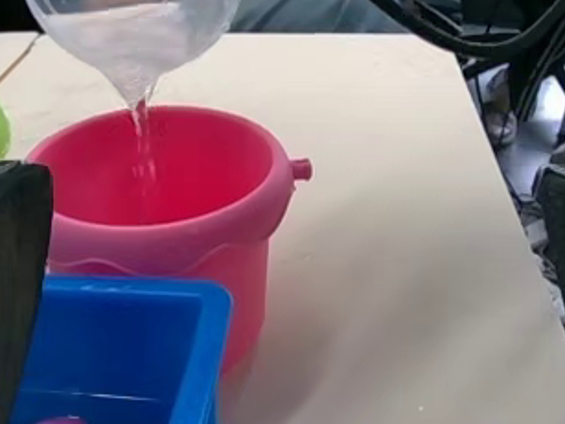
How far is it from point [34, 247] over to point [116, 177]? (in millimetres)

Close to 256 mm.

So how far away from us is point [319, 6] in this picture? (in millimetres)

That's 921 mm.

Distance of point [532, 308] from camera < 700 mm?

Yes

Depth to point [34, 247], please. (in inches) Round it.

That's 3 in.

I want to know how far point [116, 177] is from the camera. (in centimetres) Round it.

Approximately 34 cm.

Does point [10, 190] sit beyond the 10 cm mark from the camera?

No

